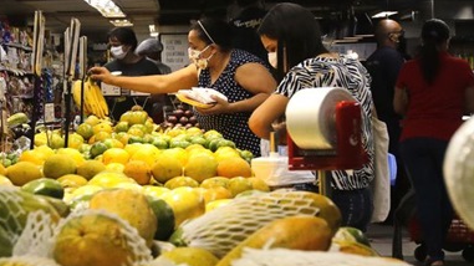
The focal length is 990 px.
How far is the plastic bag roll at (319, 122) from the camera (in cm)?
276.6
